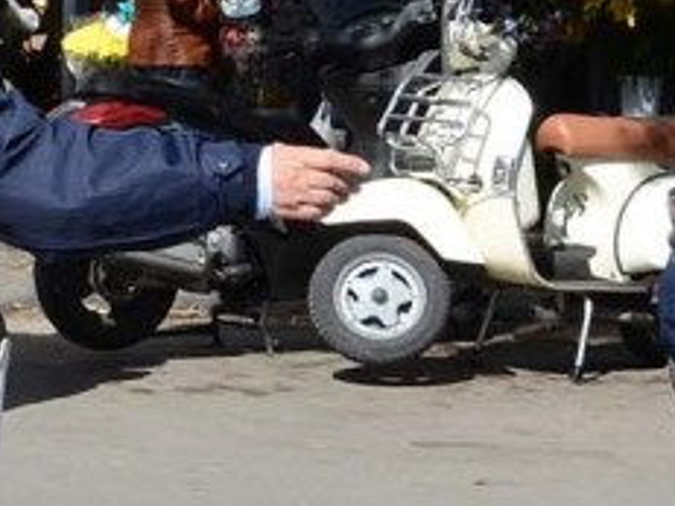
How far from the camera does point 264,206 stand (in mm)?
4774

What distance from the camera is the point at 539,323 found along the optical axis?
42.3 feet

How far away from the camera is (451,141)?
1133 cm

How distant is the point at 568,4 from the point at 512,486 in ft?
10.9

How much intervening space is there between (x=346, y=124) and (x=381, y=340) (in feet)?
3.47

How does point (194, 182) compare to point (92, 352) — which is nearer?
point (194, 182)

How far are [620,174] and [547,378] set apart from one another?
919 mm

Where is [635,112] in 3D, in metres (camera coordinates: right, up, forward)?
(1.12, 0.53, 12.60)

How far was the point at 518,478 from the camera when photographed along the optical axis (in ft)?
32.8

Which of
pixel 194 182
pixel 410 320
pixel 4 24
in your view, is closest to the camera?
pixel 194 182

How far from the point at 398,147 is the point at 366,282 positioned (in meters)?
0.48

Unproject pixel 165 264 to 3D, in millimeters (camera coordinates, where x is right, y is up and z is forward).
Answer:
(-592, -40, 11568)

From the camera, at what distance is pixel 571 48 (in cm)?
1296

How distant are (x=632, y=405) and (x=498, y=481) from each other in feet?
4.79

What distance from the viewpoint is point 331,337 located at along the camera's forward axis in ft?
37.3

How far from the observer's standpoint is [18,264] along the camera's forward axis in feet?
48.1

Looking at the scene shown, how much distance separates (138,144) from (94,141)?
7cm

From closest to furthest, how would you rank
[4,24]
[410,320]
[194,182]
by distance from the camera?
[194,182], [410,320], [4,24]

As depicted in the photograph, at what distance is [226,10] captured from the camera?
13741mm

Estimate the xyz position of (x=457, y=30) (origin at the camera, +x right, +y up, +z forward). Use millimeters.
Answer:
(410, 760, 11501)

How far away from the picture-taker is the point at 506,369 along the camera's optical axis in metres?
12.1

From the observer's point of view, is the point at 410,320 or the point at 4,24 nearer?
the point at 410,320
